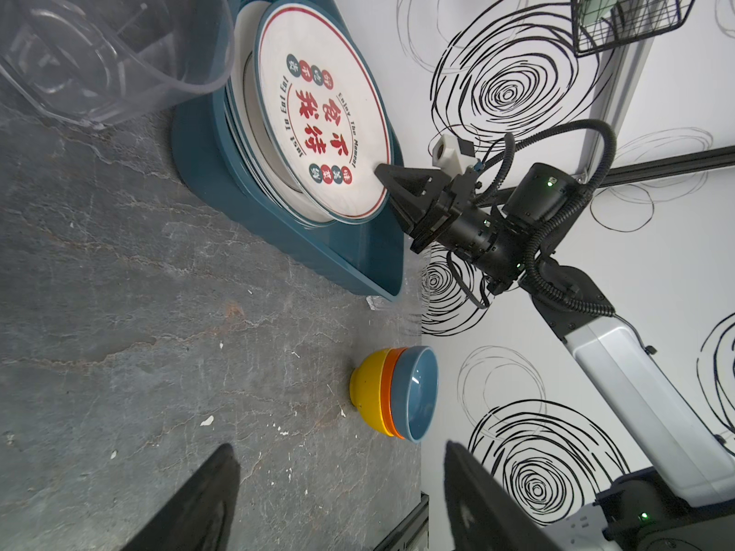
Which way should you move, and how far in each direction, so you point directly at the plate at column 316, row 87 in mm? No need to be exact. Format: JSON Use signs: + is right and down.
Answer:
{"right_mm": -22, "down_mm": -112}
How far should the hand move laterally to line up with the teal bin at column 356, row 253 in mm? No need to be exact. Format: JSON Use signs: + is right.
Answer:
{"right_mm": 27}
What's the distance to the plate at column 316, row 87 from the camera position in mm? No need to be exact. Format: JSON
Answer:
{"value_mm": 311}
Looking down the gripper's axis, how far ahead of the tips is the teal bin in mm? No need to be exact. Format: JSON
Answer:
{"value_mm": 384}
